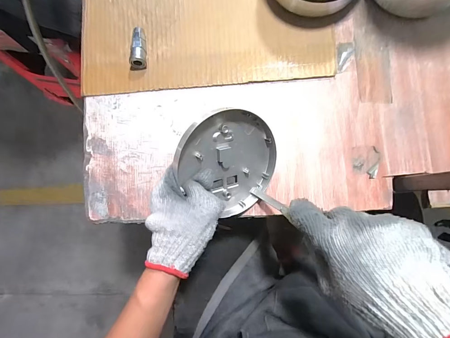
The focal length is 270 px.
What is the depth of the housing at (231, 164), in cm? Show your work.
Endpoints: (225, 108), (225, 218)
Physical span ≈ 14.0 cm
Apparent span = 218 - 108 = 110 px
Distance from the camera = focal length · physical span / apparent span = 270 · 14.0 / 110 = 34.4 cm
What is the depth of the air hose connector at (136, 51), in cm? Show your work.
Endpoints: (138, 26), (137, 70)
Physical span ≈ 6.5 cm
Apparent span = √((138 - 137)² + (70 - 26)²) = 44 px
Distance from the camera = focal length · physical span / apparent span = 270 · 6.5 / 44 = 39.9 cm
